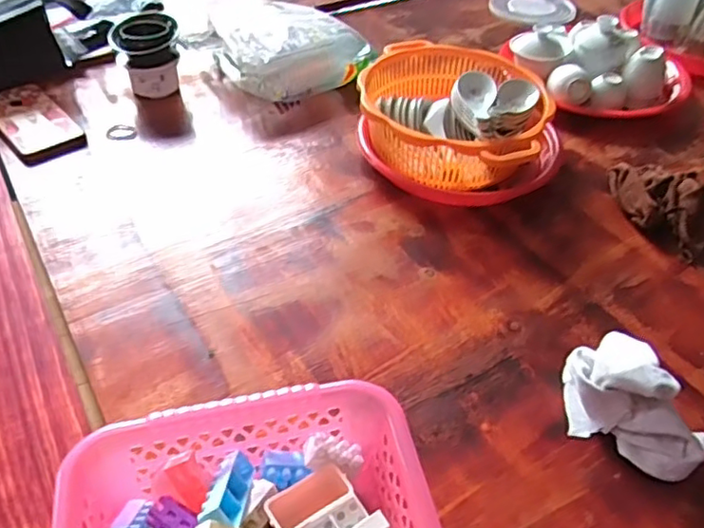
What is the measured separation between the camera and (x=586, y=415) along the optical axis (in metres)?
0.490

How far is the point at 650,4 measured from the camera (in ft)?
3.127

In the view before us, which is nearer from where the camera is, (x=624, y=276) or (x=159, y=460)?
(x=159, y=460)

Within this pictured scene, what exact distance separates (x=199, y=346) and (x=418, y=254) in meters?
0.236

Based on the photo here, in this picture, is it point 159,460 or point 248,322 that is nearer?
point 159,460

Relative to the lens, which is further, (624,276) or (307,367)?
(624,276)

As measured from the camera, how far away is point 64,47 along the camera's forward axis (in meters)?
0.875

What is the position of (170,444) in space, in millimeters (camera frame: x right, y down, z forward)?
(-120, 119, 410)

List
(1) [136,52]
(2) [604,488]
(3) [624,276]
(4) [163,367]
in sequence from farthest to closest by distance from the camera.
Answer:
(1) [136,52] → (3) [624,276] → (4) [163,367] → (2) [604,488]

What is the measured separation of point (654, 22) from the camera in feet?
3.108

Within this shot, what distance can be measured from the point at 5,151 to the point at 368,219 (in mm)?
432

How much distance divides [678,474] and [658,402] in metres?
0.052

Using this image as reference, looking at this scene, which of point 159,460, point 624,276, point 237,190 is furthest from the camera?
point 237,190

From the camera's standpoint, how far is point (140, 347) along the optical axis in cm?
53.9

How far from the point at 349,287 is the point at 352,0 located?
65.7cm

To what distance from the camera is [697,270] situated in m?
0.626

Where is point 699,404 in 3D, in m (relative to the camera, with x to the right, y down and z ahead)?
(0.286, 0.115, 0.506)

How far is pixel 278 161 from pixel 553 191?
1.043ft

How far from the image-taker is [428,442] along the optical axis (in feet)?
1.577

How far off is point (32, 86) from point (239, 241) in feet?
1.324

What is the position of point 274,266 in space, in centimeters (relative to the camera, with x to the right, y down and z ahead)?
(-7.7, 0.2, 61.4)

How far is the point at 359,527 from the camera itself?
15.08 inches

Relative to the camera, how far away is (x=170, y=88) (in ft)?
2.706
